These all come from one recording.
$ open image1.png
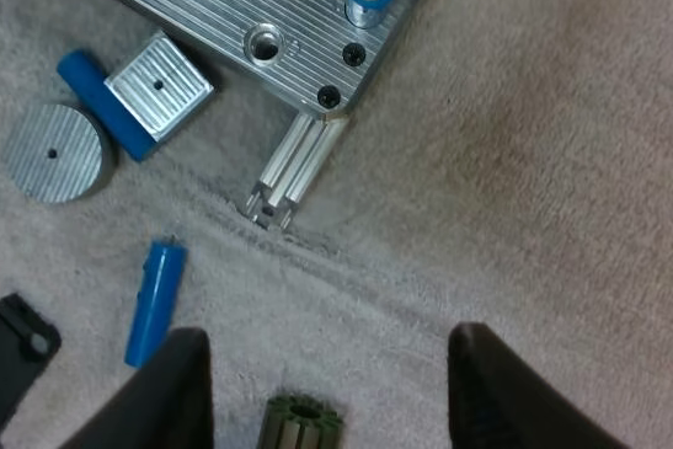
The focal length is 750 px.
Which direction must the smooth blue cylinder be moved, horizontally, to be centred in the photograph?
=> right
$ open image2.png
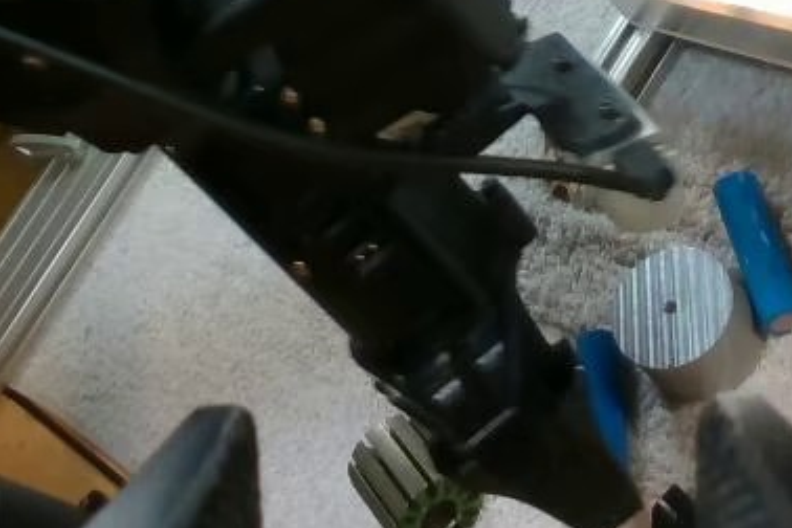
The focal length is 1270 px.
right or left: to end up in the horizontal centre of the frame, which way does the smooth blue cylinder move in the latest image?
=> left
